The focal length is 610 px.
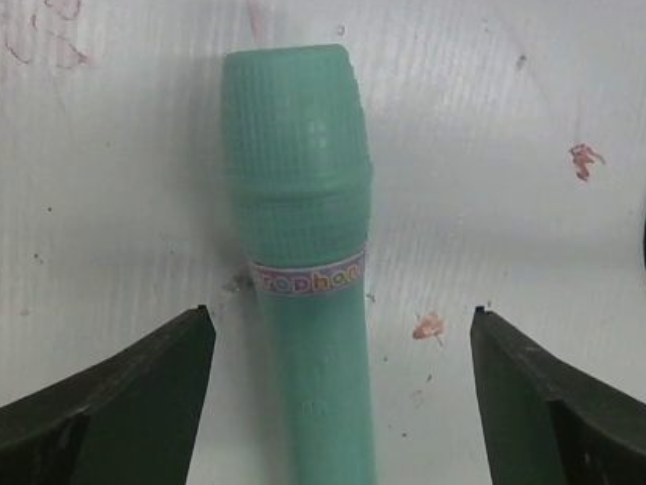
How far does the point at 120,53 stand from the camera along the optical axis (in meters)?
0.188

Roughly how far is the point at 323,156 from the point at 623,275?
0.549ft

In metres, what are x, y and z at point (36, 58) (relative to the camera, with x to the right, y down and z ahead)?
(-0.083, -0.053, 0.182)

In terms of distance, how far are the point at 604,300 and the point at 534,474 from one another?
0.630 ft

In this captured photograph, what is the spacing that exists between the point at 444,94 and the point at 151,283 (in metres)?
0.122

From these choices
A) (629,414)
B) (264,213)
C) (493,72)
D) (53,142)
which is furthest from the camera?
(493,72)

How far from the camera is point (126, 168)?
0.642 feet

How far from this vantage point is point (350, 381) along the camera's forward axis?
198 millimetres

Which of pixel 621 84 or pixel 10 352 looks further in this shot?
pixel 621 84

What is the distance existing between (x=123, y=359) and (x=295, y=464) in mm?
113

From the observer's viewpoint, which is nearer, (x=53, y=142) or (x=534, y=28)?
(x=53, y=142)

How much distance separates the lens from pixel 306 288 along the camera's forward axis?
17.9 centimetres

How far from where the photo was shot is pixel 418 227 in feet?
0.744

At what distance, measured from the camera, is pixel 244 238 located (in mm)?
179

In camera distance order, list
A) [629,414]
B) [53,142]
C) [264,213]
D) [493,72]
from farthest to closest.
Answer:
[493,72]
[53,142]
[264,213]
[629,414]

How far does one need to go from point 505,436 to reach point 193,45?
0.483 ft

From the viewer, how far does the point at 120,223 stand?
0.199 meters

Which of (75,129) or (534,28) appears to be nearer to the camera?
(75,129)

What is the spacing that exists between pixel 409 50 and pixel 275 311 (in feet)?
0.332

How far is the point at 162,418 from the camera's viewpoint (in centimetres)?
11.5

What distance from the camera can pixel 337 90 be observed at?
0.542ft

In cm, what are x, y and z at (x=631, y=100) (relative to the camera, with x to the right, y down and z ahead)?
(12.6, -5.8, 23.9)

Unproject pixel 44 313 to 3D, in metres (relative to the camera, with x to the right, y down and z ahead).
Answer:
(-0.088, 0.023, 0.199)
